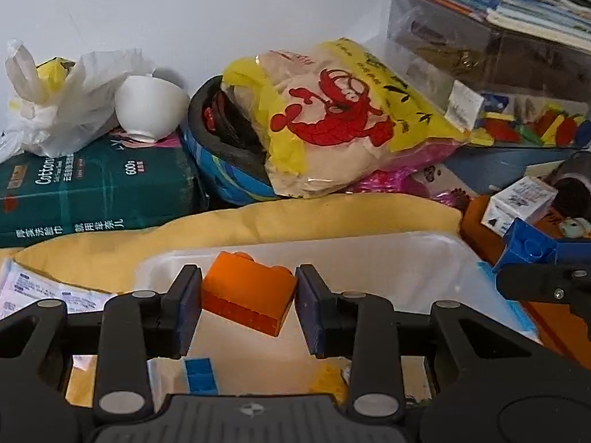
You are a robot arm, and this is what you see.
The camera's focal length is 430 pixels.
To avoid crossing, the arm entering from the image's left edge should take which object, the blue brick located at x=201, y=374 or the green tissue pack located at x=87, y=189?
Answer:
the green tissue pack
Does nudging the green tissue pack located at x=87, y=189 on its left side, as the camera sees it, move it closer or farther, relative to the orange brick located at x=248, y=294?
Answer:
closer
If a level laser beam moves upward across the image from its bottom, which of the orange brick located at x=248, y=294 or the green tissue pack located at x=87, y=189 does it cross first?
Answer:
the orange brick
